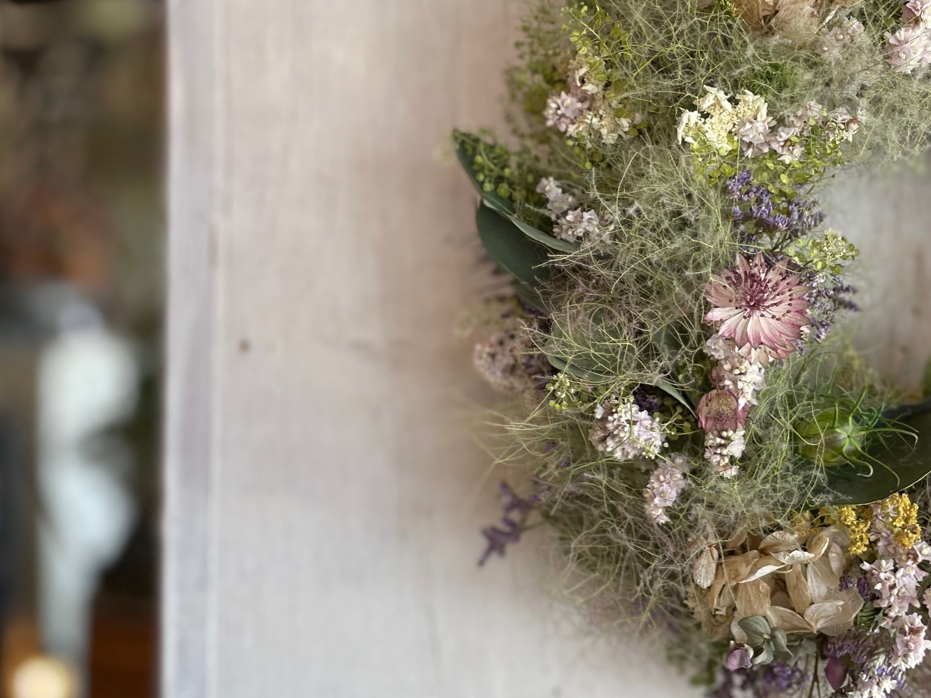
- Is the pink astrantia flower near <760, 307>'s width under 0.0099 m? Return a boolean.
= False
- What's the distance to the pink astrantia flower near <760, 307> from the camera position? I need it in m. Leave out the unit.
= 0.327
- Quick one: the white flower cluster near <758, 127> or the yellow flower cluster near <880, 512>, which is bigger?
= white flower cluster
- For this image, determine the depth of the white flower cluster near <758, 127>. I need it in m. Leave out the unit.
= 0.334
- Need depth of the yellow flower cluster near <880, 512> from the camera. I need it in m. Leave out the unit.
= 0.343
